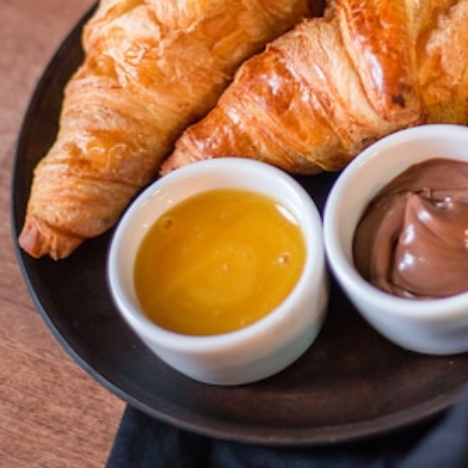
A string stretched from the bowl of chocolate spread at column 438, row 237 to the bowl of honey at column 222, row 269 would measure 70 millimeters.
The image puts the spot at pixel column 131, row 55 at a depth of 589 millimeters.
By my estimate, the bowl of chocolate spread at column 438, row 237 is 521 millimeters from the camera.
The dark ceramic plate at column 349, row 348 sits 544 millimeters from the camera.
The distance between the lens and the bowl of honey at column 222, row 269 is 538 millimeters.
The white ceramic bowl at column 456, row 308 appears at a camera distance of 505 millimeters.
